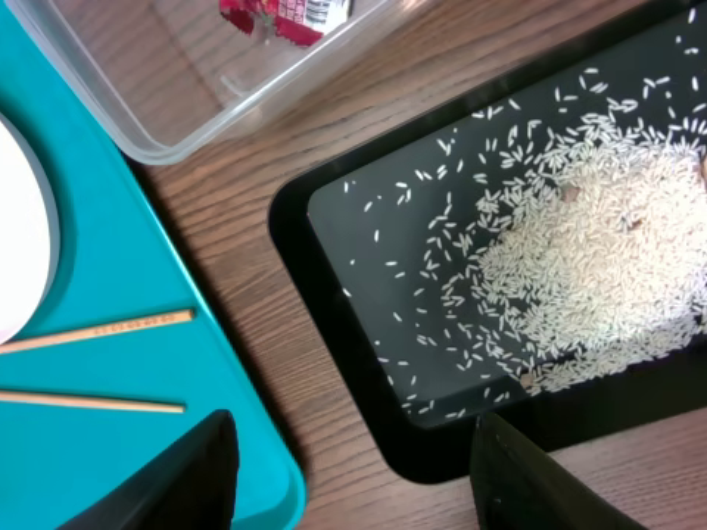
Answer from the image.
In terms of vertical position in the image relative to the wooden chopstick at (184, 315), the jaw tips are further down.
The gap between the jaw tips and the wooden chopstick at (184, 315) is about 24.2 centimeters.
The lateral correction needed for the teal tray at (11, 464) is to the left.
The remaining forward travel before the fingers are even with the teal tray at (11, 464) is 20.1 centimeters.
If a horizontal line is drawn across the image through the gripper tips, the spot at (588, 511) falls below it.
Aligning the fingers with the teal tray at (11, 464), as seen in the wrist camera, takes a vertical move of 23.0 centimeters down.
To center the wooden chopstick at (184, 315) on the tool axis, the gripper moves 11.0 centimeters left and 8.9 centimeters down.
